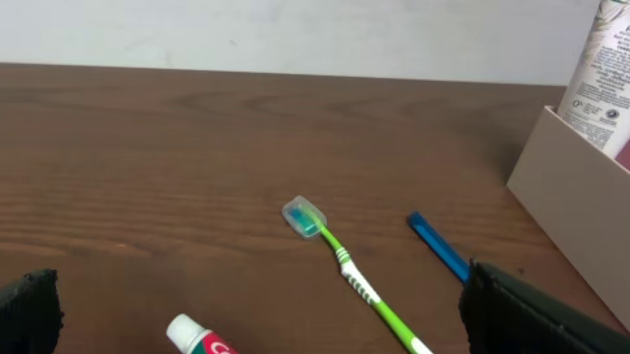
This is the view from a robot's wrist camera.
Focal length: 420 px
Which way, and how far, should the hand shift sideways to be centered on the toothbrush located at (306, 220)?
(a) left by 4.4 centimetres (b) right by 4.4 centimetres
(b) right by 4.4 centimetres
How far must the fingertips go to be at the red-and-teal toothpaste tube located at (190, 333)?
(a) 24.4 centimetres (b) 34.6 centimetres (c) 17.2 centimetres
(c) 17.2 centimetres
Question for the scene: gripper goes 30 centimetres ahead in its facing direction — is the toothbrush located at (306, 220) still beyond it?
(a) Yes (b) No
(b) No
